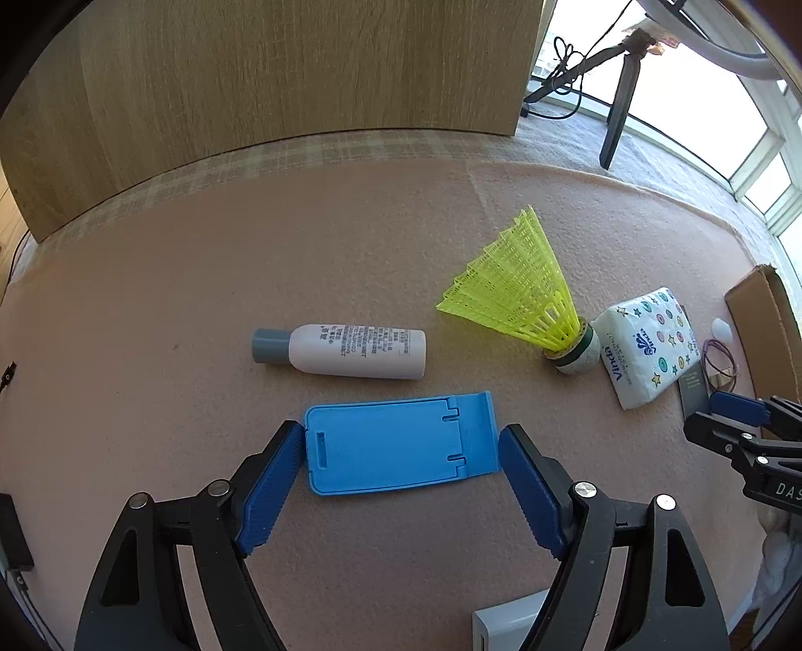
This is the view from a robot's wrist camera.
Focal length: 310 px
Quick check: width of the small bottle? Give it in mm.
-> 20 mm
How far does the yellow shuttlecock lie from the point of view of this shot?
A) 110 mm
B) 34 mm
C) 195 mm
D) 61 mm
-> A) 110 mm
